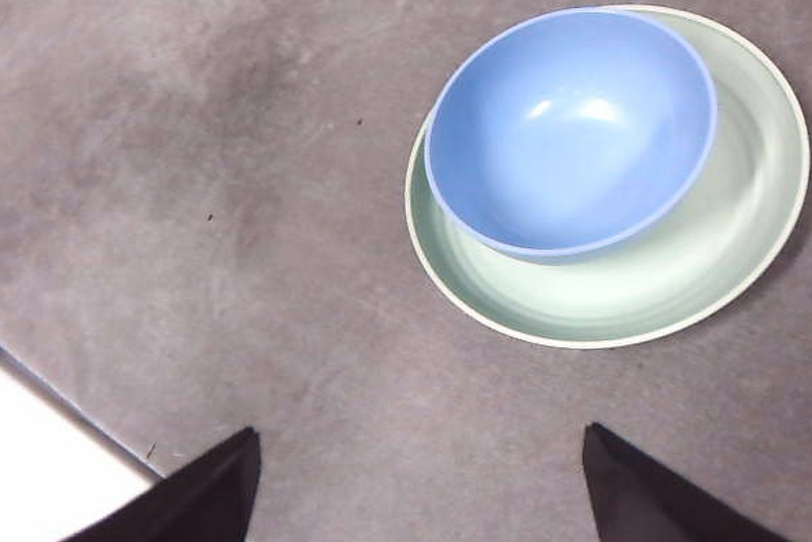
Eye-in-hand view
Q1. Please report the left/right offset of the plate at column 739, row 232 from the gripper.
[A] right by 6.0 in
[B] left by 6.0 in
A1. A

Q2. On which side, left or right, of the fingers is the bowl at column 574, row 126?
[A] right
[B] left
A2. A

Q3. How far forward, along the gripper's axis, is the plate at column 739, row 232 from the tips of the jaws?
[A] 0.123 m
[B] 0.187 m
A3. B

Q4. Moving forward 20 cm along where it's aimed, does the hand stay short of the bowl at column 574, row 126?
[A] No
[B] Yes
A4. B

